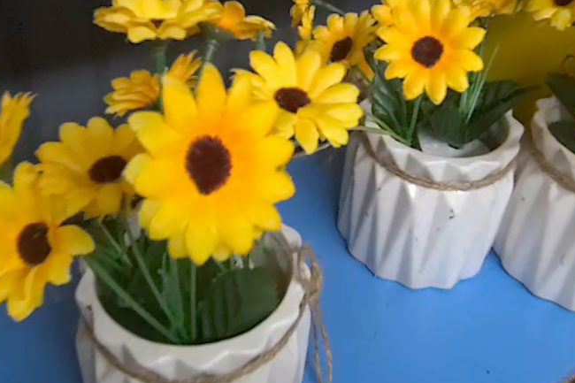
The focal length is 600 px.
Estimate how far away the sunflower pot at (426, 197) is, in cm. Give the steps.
Actual span ~ 8.4 cm
Edges: (342, 184), (505, 208)
Apparent span = sqrt((505 - 342)**2 + (208 - 184)**2) = 165 px
Depth = focal length * actual span / apparent span = 600 * 8.4 / 165 = 30.5 cm
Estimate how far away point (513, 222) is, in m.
0.326
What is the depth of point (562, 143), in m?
0.299
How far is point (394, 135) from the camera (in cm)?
30.4
